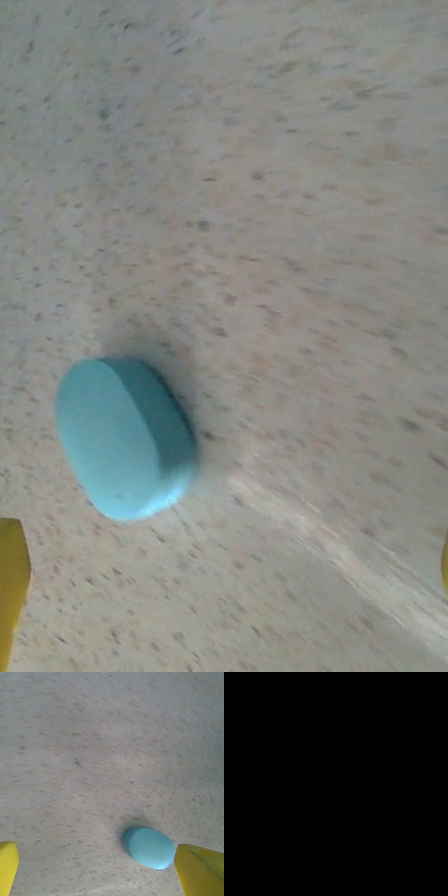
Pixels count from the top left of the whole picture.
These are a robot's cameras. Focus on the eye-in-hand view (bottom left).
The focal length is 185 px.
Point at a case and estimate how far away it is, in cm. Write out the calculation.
Pixel: (149, 847)
Endpoints: (141, 863), (155, 830)
Apparent size = √((155 - 141)² + (863 - 830)²) = 36 px
Actual size ≈ 4.0 cm
Depth = focal length · actual size / apparent size = 185 · 4.0 / 36 = 20.6 cm
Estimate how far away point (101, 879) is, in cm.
21.4
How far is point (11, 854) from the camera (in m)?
0.090
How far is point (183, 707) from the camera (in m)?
0.266
